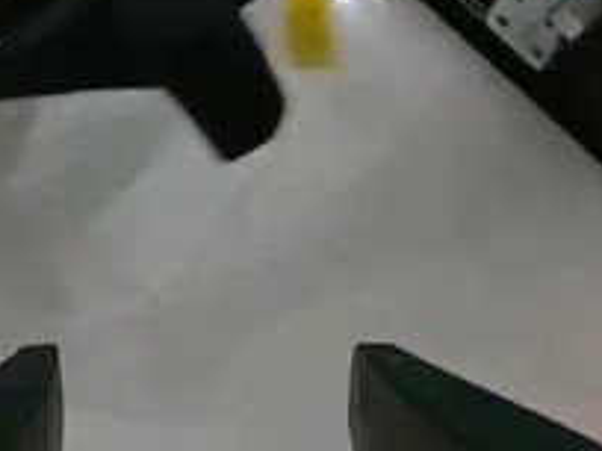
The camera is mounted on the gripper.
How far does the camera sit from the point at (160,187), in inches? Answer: 16.3
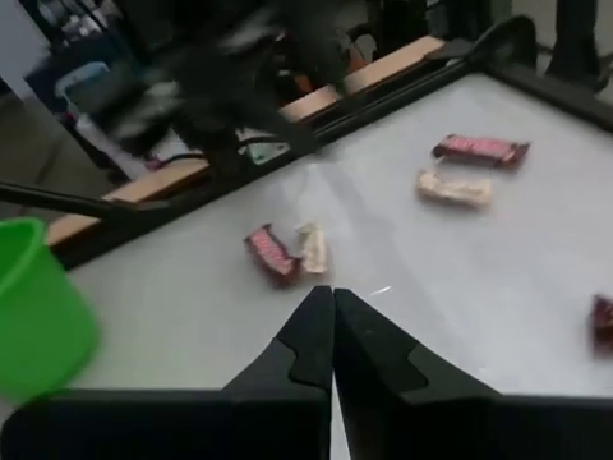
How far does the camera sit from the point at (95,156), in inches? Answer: 102.9
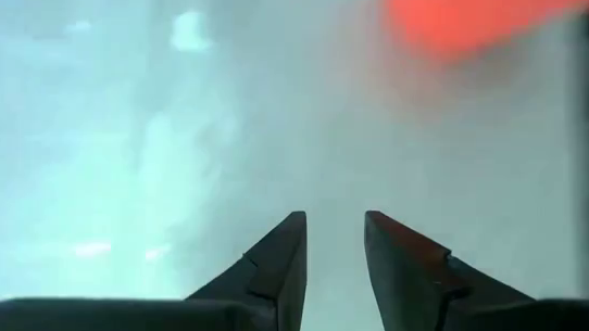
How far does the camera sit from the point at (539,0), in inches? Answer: 8.3
